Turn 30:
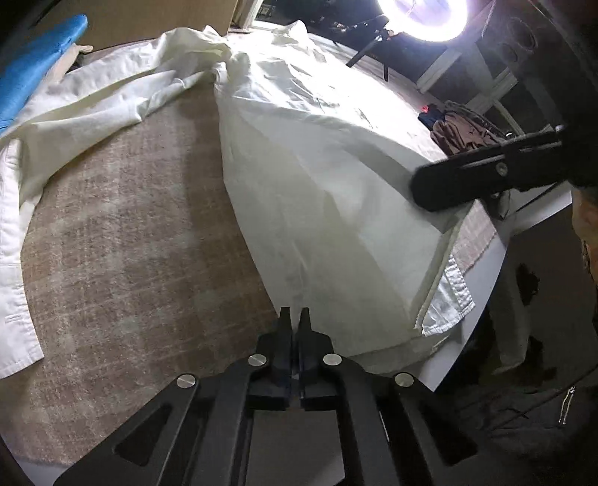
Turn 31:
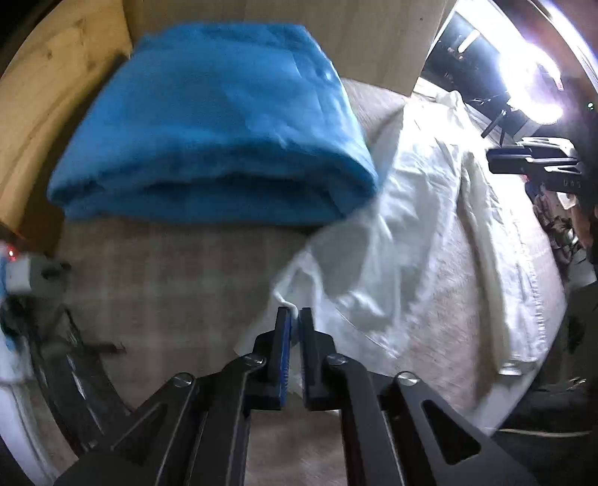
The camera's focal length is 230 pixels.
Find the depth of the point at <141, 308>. 0.153 metres.
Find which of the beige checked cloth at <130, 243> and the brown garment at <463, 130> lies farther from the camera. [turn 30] The brown garment.
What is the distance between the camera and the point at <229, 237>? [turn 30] 0.140 metres.
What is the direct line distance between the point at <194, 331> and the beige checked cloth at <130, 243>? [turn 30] 0.065 metres.
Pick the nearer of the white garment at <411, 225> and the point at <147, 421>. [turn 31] The point at <147, 421>.
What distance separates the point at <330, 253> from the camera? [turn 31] 0.176 metres.
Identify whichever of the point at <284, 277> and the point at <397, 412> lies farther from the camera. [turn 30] The point at <284, 277>.
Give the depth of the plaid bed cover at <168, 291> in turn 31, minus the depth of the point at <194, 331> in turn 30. 0.053 metres.
